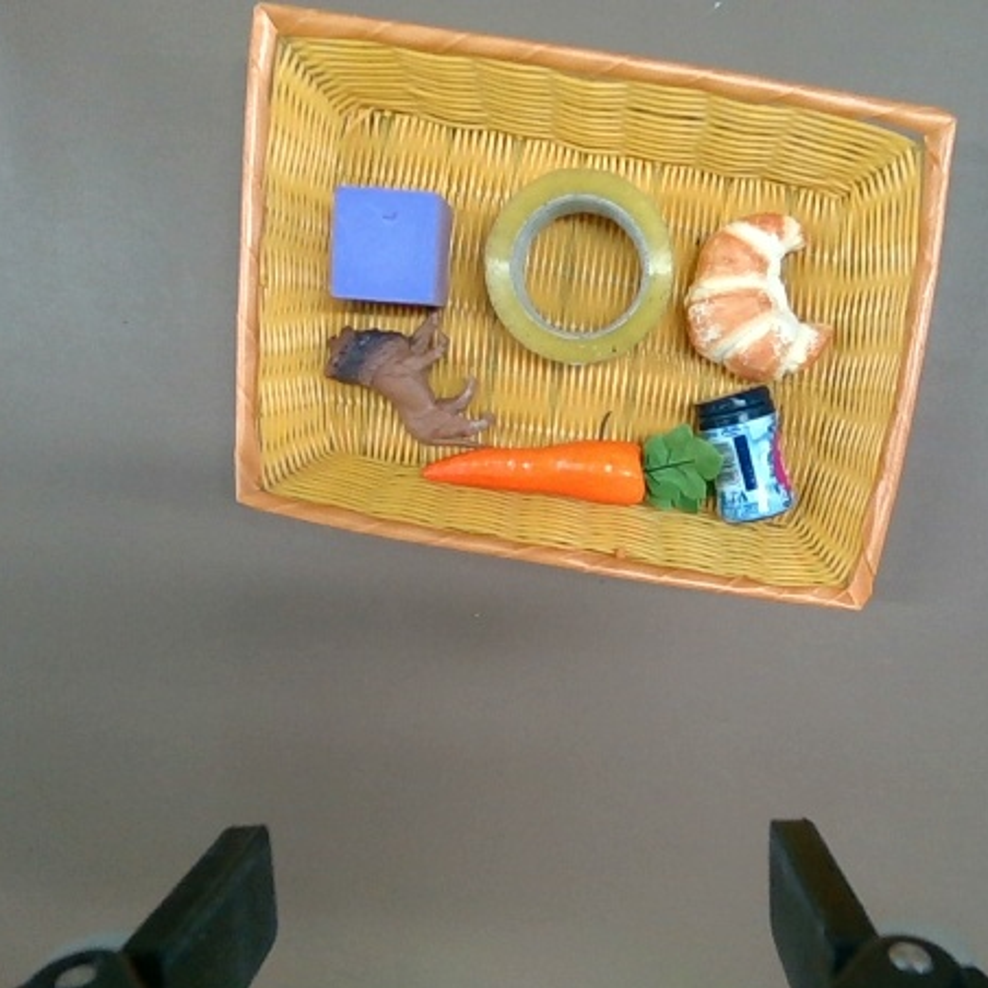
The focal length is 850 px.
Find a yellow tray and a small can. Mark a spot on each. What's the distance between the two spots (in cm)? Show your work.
Yellow tray: at (359, 99), depth: about 51.0 cm
Small can: at (737, 425), depth: about 51.7 cm
Difference in the image plane: about 30.3 cm
Depth difference = 51.7 - 51.0 = 0.7 cm
Straight-line distance = sqrt(difference in the image plane^2 + depth difference^2) = sqrt(30.3^2 + 0.7^2) = 30.3 cm
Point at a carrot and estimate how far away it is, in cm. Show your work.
Position in the image: (597, 471)
Opposite edges: (422, 472), (643, 472)
Span in pixels = 643 - 422 = 221 px
Physical span: about 14.3 cm
Depth = focal length * physical span / span in pixels = 850 * 14.3 / 221 = 55.0 cm
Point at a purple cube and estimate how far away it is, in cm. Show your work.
Position in the image: (392, 234)
Opposite edges: (333, 241), (449, 250)
Span in pixels = sqrt((449 - 333)^2 + (250 - 241)^2) = 116 px
Physical span: about 6.6 cm
Depth = focal length * physical span / span in pixels = 850 * 6.6 / 116 = 48.4 cm
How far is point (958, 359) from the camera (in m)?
0.55
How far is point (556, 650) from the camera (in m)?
0.59
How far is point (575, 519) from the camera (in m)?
0.54
